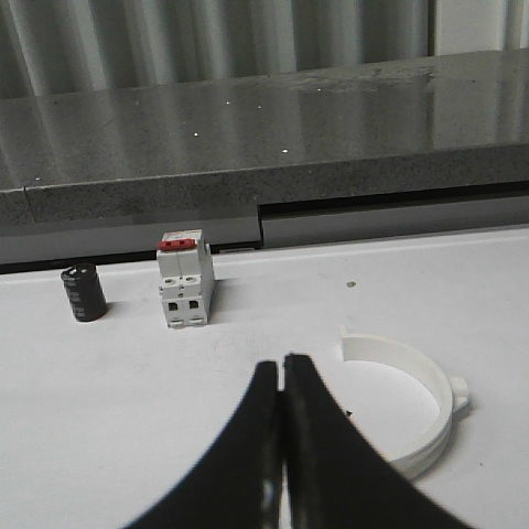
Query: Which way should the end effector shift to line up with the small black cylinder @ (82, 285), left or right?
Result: left
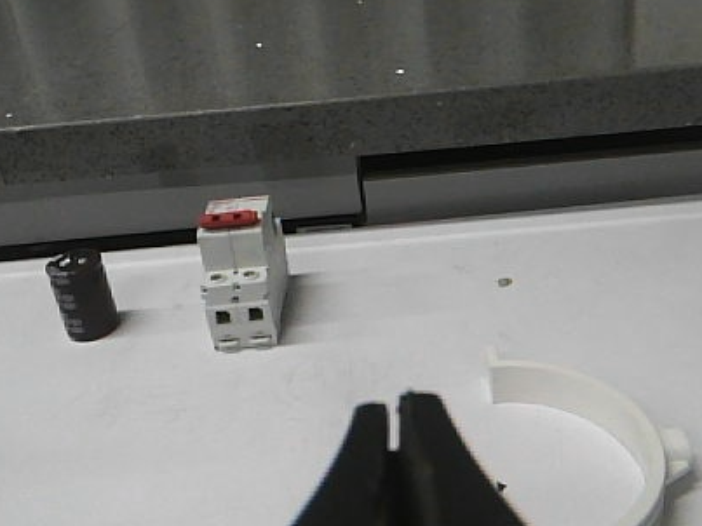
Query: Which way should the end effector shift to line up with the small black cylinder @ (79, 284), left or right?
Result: left
